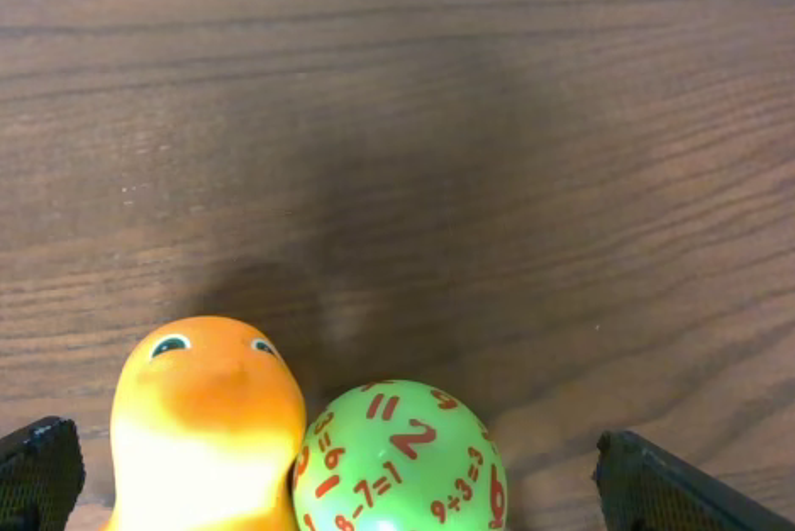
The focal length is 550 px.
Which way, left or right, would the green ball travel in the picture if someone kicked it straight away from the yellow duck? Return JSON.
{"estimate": "right"}
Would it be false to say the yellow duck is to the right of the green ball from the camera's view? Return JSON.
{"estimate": "yes"}
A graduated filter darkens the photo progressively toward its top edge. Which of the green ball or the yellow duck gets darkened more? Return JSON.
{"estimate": "the yellow duck"}
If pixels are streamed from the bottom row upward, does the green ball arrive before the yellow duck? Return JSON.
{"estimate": "yes"}
